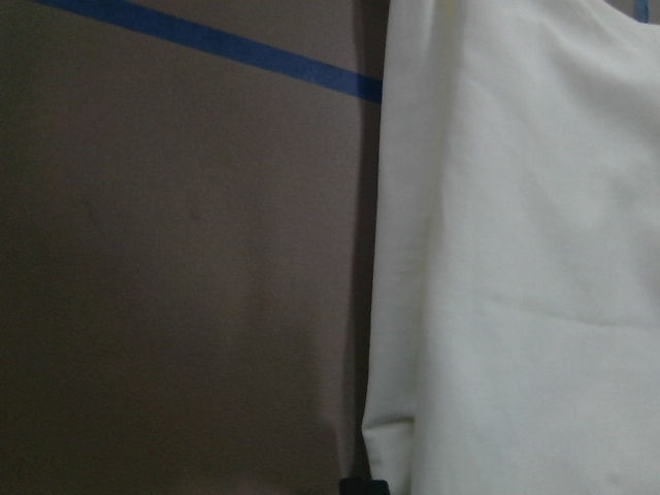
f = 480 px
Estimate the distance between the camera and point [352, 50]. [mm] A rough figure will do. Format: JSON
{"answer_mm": 194}
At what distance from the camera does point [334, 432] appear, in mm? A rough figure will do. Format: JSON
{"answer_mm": 170}
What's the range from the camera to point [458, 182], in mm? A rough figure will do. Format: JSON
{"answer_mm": 191}
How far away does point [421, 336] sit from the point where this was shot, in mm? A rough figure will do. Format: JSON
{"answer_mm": 178}
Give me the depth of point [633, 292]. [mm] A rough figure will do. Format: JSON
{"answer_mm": 215}
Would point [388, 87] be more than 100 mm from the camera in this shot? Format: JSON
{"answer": true}
